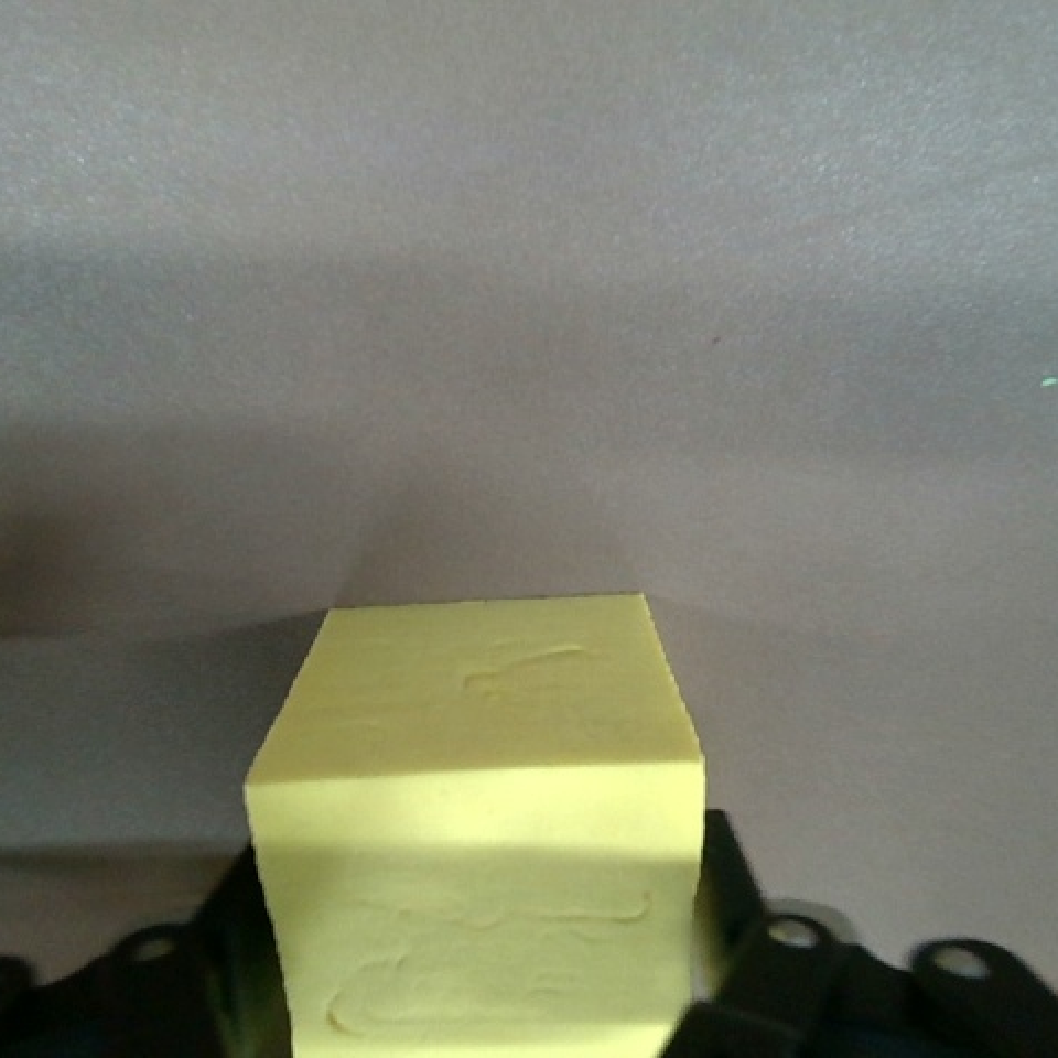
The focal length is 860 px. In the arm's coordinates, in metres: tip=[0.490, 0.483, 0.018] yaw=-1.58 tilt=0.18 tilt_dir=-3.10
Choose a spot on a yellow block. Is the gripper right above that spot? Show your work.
Yellow block: pixel (477, 781)
Spot straight below the gripper: (498, 842)
Error right in the picture ≈ 0.001 m
Error up in the picture ≈ 0.042 m
Picture right, in the arm's axes = (cos(yaw), sin(yaw)) = (cos(-1.58), sin(-1.58)) = (-0.009, -1.000)
Picture up, in the arm's axes = (-sin(yaw), cos(yaw)) = (1.000, -0.009)
Move = error right × picture right + error up × picture up = 0.001 × (-0.009, -1.000) + 0.042 × (1.000, -0.009) = (0.042, -0.001) m
Goal = tip + move = (0.490, 0.483) + (0.042, -0.001) = (0.532, 0.482) m
Distance to move = √(0.042² + (-0.001)²) = 0.042 m
Lined up (within 0.02 m)? 0.042 ≥ 0.02, so no
